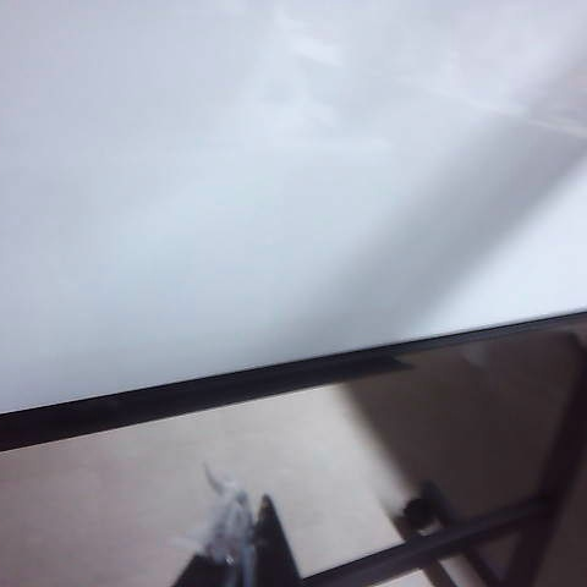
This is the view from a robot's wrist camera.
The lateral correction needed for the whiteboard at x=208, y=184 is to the left.
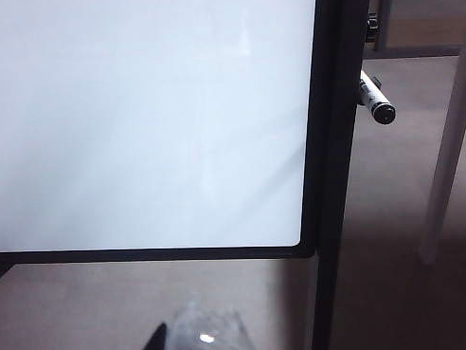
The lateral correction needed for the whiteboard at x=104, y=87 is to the left.
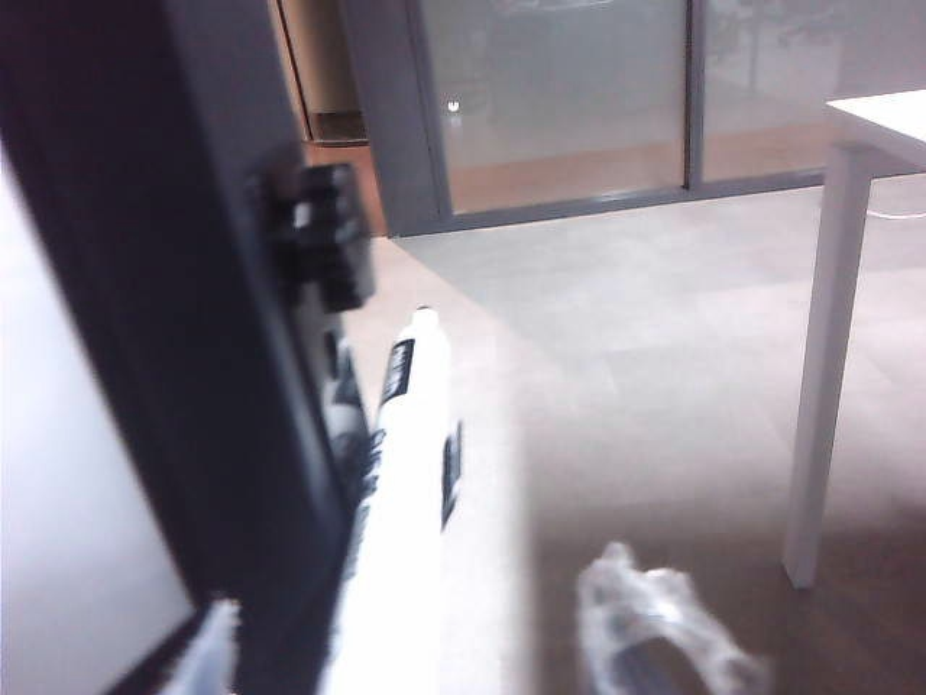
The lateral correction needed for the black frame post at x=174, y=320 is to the left.
